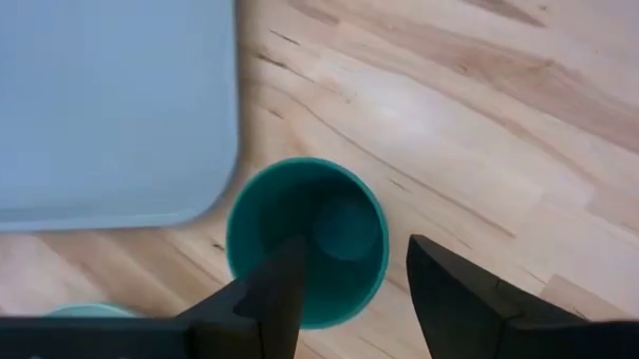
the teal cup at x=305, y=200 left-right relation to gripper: left
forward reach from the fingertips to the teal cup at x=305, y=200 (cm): 12
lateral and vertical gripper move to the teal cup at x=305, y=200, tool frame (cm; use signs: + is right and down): (-2, 3)
